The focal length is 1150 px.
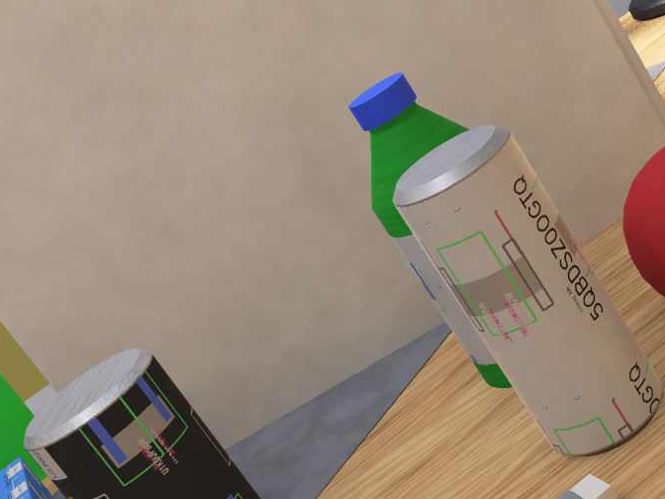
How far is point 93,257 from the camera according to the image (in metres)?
0.675

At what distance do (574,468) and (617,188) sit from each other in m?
0.234

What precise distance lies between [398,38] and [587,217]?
15.0cm

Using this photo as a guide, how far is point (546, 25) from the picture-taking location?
62.3 cm

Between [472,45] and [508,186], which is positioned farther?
[472,45]

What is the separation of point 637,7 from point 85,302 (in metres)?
0.592

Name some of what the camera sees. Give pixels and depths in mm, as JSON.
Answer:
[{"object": "can", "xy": [529, 291], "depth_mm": 434}]

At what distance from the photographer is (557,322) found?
0.437 meters

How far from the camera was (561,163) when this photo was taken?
25.47 inches

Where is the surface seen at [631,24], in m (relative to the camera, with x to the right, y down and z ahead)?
(0.274, -0.206, 1.041)

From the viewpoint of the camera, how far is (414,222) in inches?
17.27

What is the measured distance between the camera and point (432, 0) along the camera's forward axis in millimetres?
621

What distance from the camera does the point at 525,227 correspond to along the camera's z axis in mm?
429

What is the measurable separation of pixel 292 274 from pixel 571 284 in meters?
0.262

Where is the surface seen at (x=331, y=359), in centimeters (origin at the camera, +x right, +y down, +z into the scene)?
(-0.1, 6.6, 69.0)

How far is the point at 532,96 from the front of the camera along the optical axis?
63.6 cm
